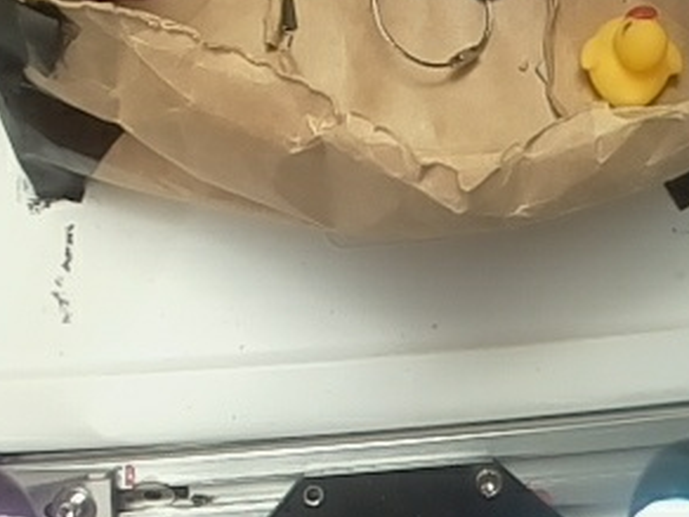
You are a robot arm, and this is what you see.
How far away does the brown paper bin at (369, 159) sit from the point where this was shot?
163 millimeters from the camera.
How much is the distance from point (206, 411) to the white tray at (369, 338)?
Just about 65 millimeters.
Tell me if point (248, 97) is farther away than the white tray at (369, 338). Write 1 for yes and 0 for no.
0
